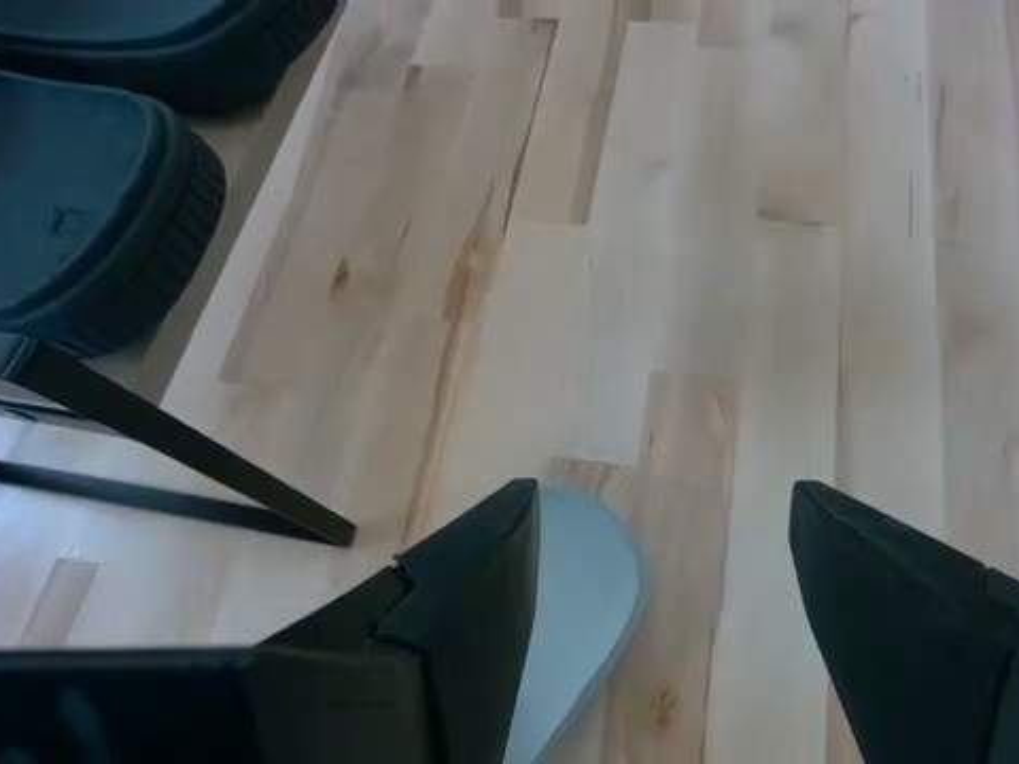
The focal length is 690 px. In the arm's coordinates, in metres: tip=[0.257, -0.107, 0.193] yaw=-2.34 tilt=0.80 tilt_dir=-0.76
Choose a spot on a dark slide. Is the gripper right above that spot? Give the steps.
Dark slide: at (73, 189)
Where the gripper would land: (636, 640)
Error right in the picture ~ -0.134 m
Error up in the picture ~ 0.079 m
Picture right, in the arm's axes = (cos(yaw), sin(yaw)) = (cos(-2.34), sin(-2.34)) = (-0.696, -0.718)
Picture up, in the arm's axes = (-sin(yaw), cos(yaw)) = (0.718, -0.696)
Move = error right * picture right + error up * picture up = -0.134 * (-0.696, -0.718) + 0.079 * (0.718, -0.696) = (0.150, 0.041) m
Target = tip + move = (0.257, -0.107) + (0.150, 0.041) = (0.407, -0.066) m
Distance to move = sqrt(0.150**2 + 0.041**2) = 0.156 m
Lined up (within 0.02 m)? 0.156 >= 0.02, so no
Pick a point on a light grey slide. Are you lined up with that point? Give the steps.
Light grey slide: at (591, 569)
Where the gripper would land: (636, 640)
Error right in the picture ~ -0.018 m
Error up in the picture ~ 0.023 m
Picture right, in the arm's axes = (cos(yaw), sin(yaw)) = (cos(-2.34), sin(-2.34)) = (-0.696, -0.718)
Picture up, in the arm's axes = (-sin(yaw), cos(yaw)) = (0.718, -0.696)
Move = error right * picture right + error up * picture up = -0.018 * (-0.696, -0.718) + 0.023 * (0.718, -0.696) = (0.029, -0.003) m
Target = tip + move = (0.257, -0.107) + (0.029, -0.003) = (0.286, -0.110) m
Distance to move = sqrt(0.029**2 + (-0.003)**2) = 0.029 m
Lined up (within 0.02 m)? 0.029 >= 0.02, so no
